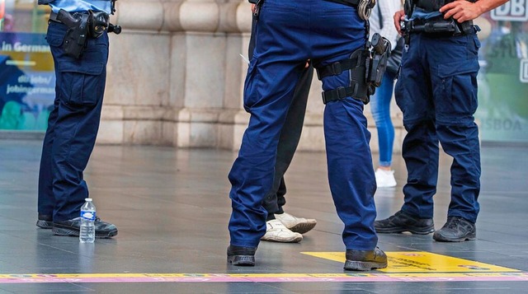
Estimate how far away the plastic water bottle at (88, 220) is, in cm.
656.6
